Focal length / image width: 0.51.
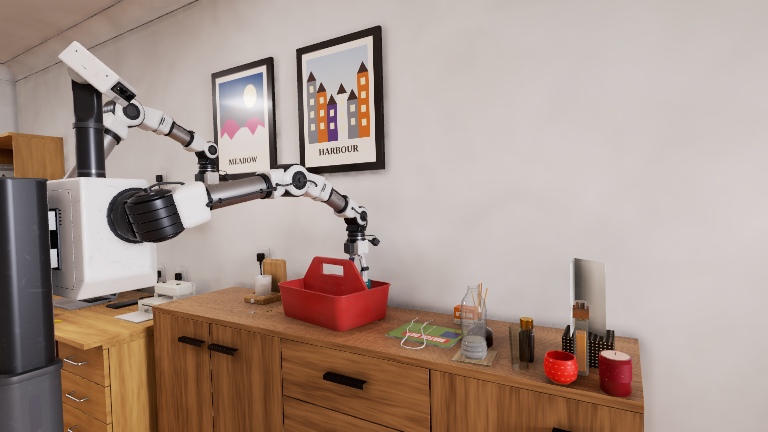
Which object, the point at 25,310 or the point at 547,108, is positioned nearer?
the point at 25,310

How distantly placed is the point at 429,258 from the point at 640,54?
0.885m

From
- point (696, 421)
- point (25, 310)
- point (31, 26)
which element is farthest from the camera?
point (31, 26)

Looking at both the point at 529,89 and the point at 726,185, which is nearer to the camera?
the point at 726,185

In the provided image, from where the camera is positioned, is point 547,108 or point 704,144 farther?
point 547,108

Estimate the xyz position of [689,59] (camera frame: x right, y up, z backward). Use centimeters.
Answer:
(80.3, 41.1, -105.9)

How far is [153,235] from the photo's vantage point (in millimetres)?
863

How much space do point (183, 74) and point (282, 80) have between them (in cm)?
73.9

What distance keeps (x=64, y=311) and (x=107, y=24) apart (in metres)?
1.716

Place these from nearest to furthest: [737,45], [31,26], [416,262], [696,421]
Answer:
[737,45]
[696,421]
[416,262]
[31,26]

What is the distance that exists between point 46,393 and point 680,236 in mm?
1556

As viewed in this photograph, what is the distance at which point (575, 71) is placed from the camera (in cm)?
119.7

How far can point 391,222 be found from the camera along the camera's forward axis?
1545mm

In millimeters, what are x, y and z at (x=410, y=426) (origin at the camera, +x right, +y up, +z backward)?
(70, -557, -1066)

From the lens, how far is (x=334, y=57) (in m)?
1.625

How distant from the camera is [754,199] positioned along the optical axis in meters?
1.005

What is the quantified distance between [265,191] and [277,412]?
0.752 metres

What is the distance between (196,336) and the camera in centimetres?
152.8

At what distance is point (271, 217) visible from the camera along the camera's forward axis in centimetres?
187.4

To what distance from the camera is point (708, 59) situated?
40.90 inches

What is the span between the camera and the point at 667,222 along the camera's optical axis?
1099 millimetres

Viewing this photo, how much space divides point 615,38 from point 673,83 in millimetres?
200

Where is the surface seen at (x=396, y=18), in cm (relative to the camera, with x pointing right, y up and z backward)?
(4.6, 73.2, -149.4)
